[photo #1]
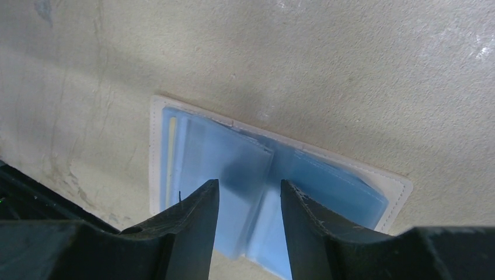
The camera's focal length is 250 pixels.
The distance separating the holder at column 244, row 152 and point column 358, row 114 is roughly seven centimetres.
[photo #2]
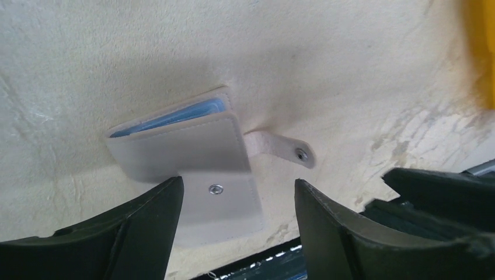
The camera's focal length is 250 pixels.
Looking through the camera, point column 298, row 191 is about thirteen centimetres away.
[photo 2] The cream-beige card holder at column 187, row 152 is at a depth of thirteen centimetres.
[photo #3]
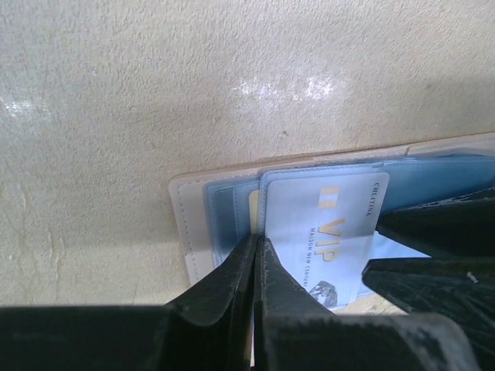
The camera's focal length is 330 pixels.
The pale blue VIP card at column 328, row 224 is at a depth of fifteen centimetres.
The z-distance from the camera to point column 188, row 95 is eleven centimetres.
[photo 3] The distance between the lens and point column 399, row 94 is thirteen centimetres.
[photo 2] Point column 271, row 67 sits seventeen centimetres from the camera.
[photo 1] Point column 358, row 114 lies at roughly thirteen centimetres from the camera.
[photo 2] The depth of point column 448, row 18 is twenty-one centimetres.
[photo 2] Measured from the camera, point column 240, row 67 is sixteen centimetres away.
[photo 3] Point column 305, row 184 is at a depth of fourteen centimetres.
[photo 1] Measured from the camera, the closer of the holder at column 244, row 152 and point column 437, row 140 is point column 437, row 140.
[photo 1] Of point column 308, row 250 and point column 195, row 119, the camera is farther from point column 195, row 119.
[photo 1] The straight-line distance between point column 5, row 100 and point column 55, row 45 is ten centimetres.
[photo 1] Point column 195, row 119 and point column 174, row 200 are eight centimetres apart.
